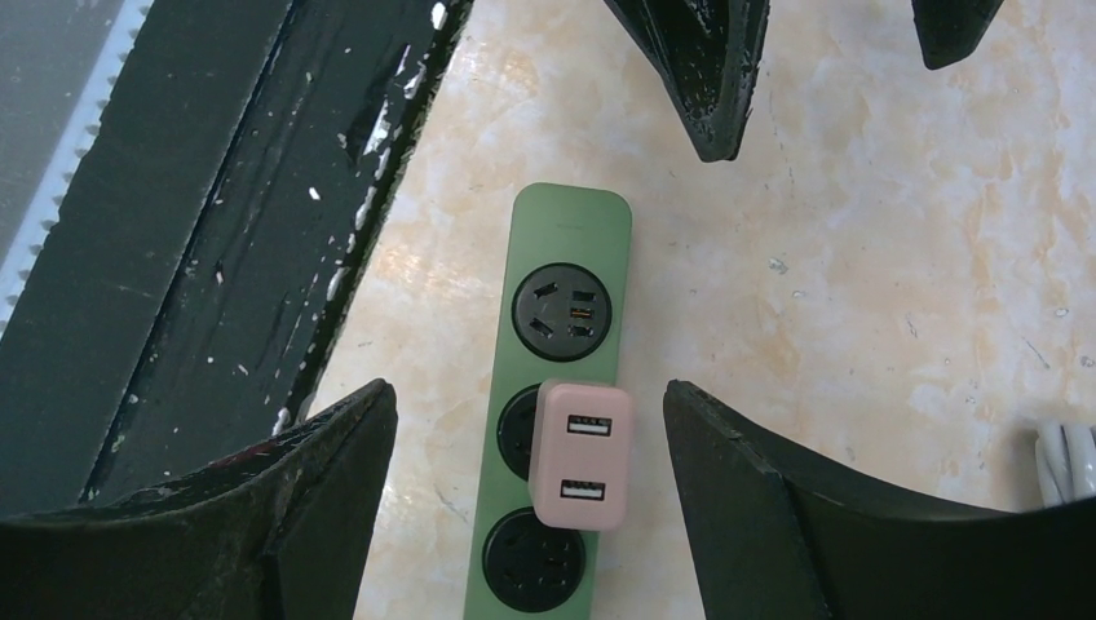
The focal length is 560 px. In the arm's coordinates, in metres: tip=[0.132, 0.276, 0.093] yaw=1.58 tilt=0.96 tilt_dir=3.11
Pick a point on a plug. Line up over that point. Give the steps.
Plug: at (583, 426)
Spot straight below the gripper: (527, 383)
Gap right in the image ≈ 0.015 m
Gap up in the image ≈ -0.010 m
Image right, in the arm's axes = (cos(yaw), sin(yaw)) = (cos(1.58), sin(1.58)) = (-0.009, 1.000)
Image up, in the arm's axes = (-sin(yaw), cos(yaw)) = (-1.000, -0.009)
Move = gap right × image right + gap up × image up = 0.015 × (-0.009, 1.000) + (-0.010) × (-1.000, -0.009) = (0.010, 0.015) m
New position = tip + move = (0.132, 0.276) + (0.010, 0.015) = (0.142, 0.291) m
Length of the move = √(0.010² + 0.015²) = 0.018 m
Lined up before the move (within 0.02 m)? 0.018 < 0.02, so yes
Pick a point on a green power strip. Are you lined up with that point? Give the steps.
Green power strip: at (573, 220)
Spot straight below the gripper: (527, 383)
Gap right in the image ≈ 0.017 m
Gap up in the image ≈ 0.061 m
Image right, in the arm's axes = (cos(yaw), sin(yaw)) = (cos(1.58), sin(1.58)) = (-0.009, 1.000)
Image up, in the arm's axes = (-sin(yaw), cos(yaw)) = (-1.000, -0.009)
Move = gap right × image right + gap up × image up = 0.017 × (-0.009, 1.000) + 0.061 × (-1.000, -0.009) = (-0.061, 0.016) m
New position = tip + move = (0.132, 0.276) + (-0.061, 0.016) = (0.071, 0.292) m
Length of the move = √((-0.061)² + 0.016²) = 0.063 m
Lined up (within 0.02 m)? 0.063 ≥ 0.02, so no
